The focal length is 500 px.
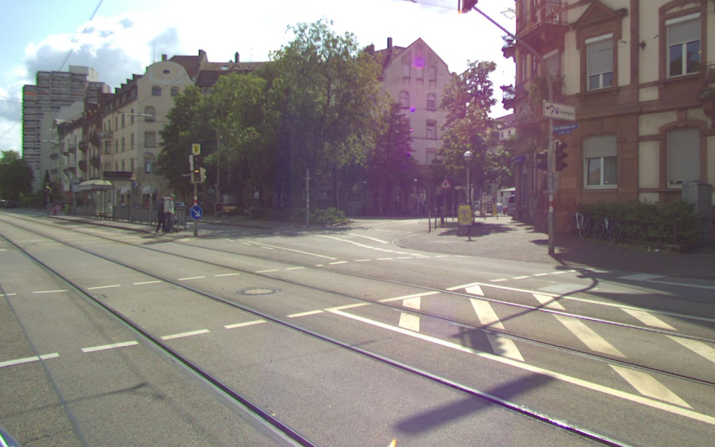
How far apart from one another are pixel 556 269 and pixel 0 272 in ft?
38.1

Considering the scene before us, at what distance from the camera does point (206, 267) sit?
11529 millimetres

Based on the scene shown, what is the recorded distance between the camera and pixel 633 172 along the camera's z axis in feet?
56.9

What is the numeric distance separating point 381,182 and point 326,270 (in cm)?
4000

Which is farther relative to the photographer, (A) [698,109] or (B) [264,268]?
(A) [698,109]

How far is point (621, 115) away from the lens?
691 inches

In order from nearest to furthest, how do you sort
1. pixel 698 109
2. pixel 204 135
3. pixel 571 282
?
pixel 571 282, pixel 698 109, pixel 204 135

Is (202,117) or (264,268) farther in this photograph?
(202,117)

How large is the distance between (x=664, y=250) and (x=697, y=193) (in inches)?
105

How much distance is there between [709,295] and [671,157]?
11.4 metres

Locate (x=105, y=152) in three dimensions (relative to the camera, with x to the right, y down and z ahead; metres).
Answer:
(-39.32, -10.98, 80.82)

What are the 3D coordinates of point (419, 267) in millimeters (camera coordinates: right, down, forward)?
(1358, 928, 10798)

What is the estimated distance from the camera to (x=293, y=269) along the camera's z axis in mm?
11014

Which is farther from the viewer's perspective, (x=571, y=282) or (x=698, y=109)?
(x=698, y=109)

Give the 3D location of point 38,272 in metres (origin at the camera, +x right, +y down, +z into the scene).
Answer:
(-6.64, 0.97, 11.04)

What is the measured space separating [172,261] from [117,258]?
202cm

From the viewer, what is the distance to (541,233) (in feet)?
64.0

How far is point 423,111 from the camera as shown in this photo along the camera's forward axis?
59.2m

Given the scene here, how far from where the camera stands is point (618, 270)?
1049 cm

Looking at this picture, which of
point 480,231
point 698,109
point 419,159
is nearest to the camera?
point 698,109

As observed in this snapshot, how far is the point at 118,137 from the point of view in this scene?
255ft

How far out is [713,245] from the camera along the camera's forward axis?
536 inches

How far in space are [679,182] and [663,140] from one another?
1541 millimetres
